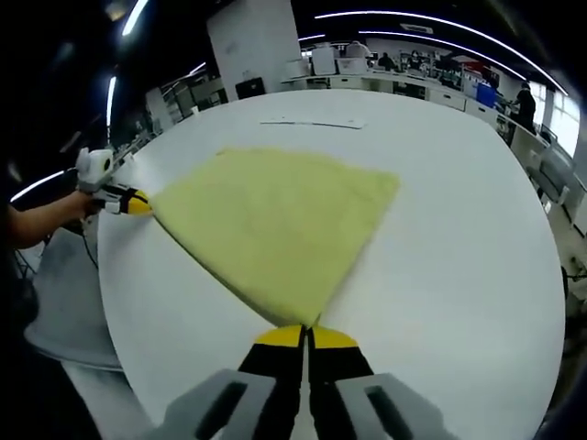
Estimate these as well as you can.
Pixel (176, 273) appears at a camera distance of 0.19 metres.
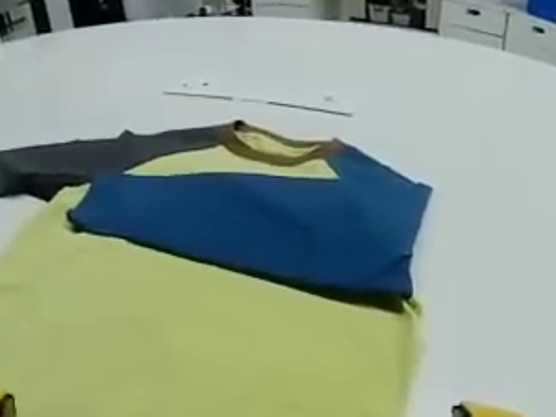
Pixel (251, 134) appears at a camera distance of 0.44 metres.
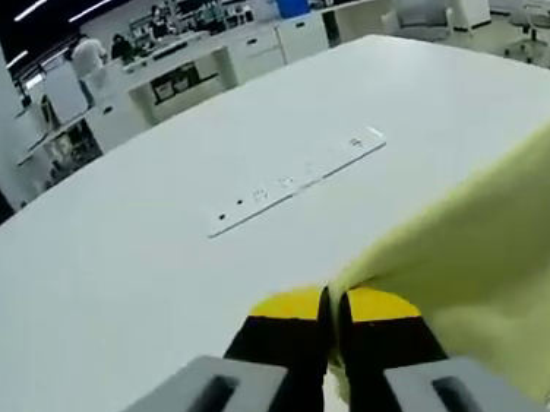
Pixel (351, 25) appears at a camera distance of 2.92 metres.
